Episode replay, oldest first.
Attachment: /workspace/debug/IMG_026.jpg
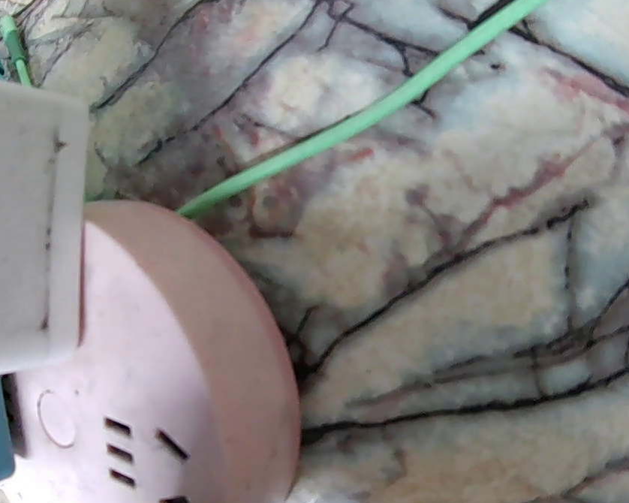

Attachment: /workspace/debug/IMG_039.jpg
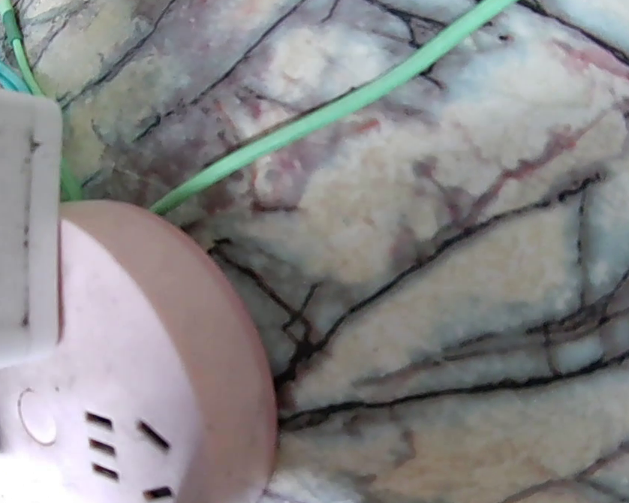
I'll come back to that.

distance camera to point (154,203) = 13 centimetres
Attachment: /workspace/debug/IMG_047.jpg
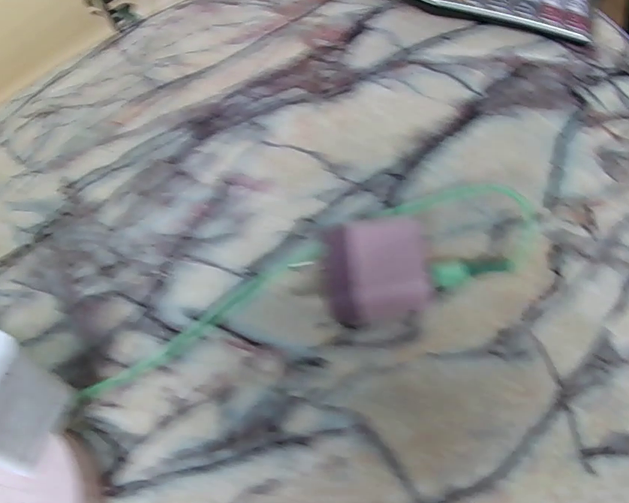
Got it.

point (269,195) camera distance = 28 centimetres
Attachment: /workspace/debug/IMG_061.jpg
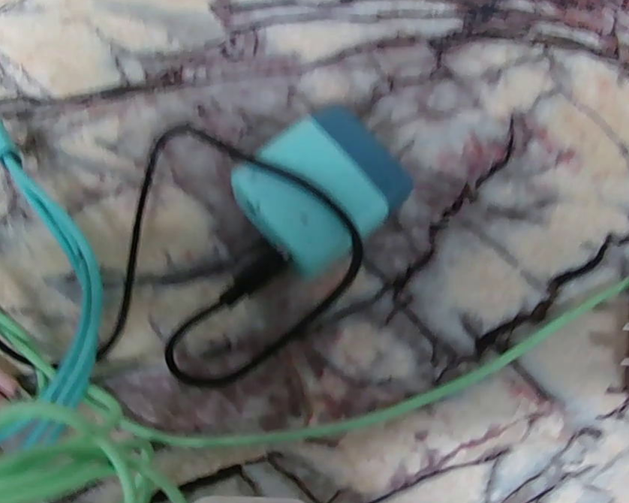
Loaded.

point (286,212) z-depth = 15 centimetres
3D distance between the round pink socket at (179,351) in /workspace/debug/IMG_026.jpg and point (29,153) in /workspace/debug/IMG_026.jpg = 4 centimetres
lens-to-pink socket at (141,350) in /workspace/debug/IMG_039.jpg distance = 8 centimetres
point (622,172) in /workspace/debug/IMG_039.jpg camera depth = 8 centimetres
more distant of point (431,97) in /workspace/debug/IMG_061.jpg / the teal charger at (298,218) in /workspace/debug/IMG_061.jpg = Point (431,97) in /workspace/debug/IMG_061.jpg
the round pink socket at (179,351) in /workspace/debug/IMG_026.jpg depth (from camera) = 8 centimetres
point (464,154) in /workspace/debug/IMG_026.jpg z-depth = 10 centimetres
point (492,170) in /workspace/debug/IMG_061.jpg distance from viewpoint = 19 centimetres
